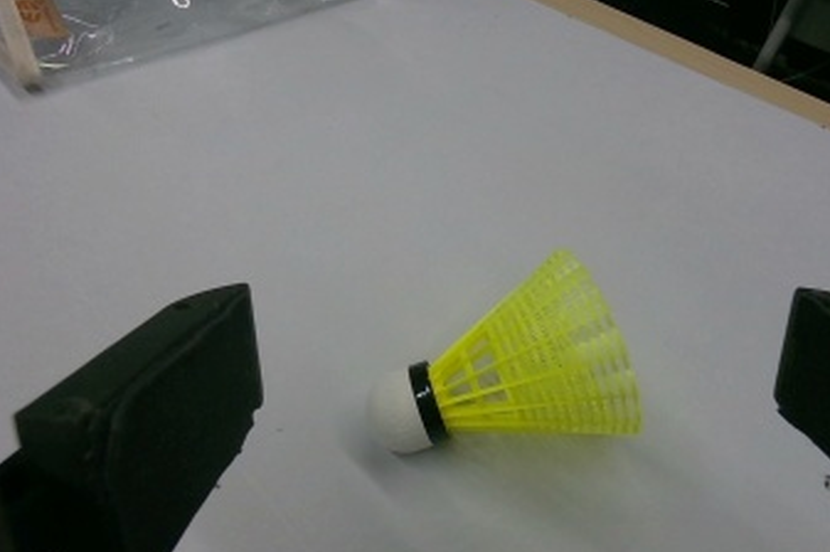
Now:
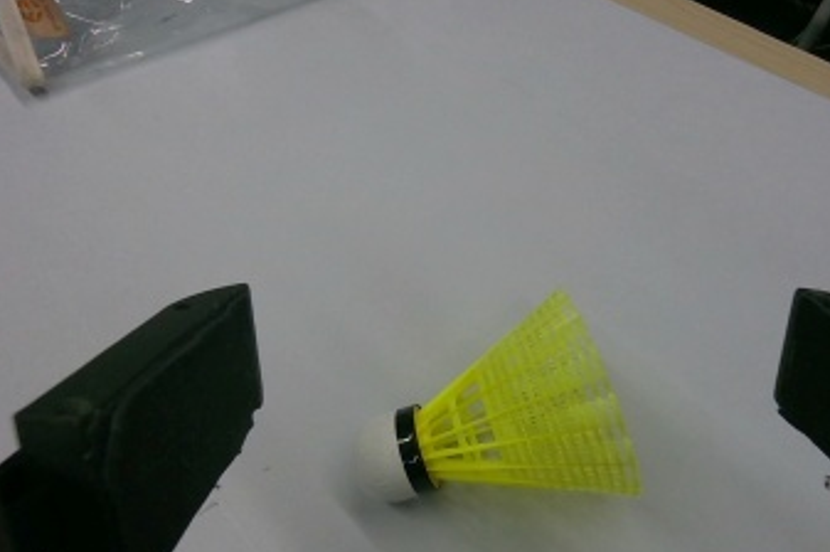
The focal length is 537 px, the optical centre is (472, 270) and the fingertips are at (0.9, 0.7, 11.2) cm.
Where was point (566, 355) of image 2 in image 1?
[571, 299]
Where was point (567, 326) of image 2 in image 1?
[570, 275]
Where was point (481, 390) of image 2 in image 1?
[491, 338]
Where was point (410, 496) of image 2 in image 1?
[422, 446]
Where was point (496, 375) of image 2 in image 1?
[505, 324]
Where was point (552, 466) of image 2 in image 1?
[560, 403]
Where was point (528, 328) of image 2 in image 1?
[533, 282]
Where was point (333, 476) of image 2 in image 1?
[347, 431]
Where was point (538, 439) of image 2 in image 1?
[546, 377]
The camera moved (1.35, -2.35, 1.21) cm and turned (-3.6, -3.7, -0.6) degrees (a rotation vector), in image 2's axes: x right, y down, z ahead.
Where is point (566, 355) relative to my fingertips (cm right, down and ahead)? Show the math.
In image 1: (571, 299)
Lens distortion: small
Without the rotation = (571, 299) rotated by (3.6, 3.7, 0.6) degrees = (607, 267)
Shift in y = 267 - 355 = -88 px
Pixels from centre = 267 - 270 = -3 px
Depth = (focal length * move down - pixels from centre * move ahead) / shift = (537 * (-2.35) - (-3) * 1.21) / (-88) = (-1261.95 - (-3.63)) / (-88) = -1258.32 / (-88) = 14.3 cm
Right of the camera = (x - centre x) * depth / focal length = (566 - 472) * 14.3 / 537 = 2.5 cm
Down from the camera = (y - centre y) * depth / focal length = (355 - 270) * 14.3 / 537 = 2.3 cm
From the fingertips = (right, down, depth) - fingertips = (2.5, 2.3, 14.3) - (0.9, 0.7, 11.2) = (1.6, 1.6, 3.1) cm
Between the fingers? no
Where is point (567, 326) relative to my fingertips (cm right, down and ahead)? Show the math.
In image 1: (570, 275)
Lens distortion: small
Without the rotation = (570, 275) rotated by (3.6, 3.7, 0.6) degrees = (607, 242)
Shift in y = 242 - 326 = -84 px
Pixels from centre = 242 - 270 = -28 px
Depth = (focal length * move down - pixels from centre * move ahead) / shift = (537 * (-2.35) - (-28) * 1.21) / (-84) = (-1261.95 - (-33.88)) / (-84) = -1228.07 / (-84) = 14.6 cm
Right of the camera = (x - centre x) * depth / focal length = (567 - 472) * 14.6 / 537 = 2.6 cm
Down from the camera = (y - centre y) * depth / focal length = (326 - 270) * 14.6 / 537 = 1.5 cm
From the fingertips = (right, down, depth) - fingertips = (2.6, 1.5, 14.6) - (0.9, 0.7, 11.2) = (1.7, 0.8, 3.4) cm
Between the fingers? no
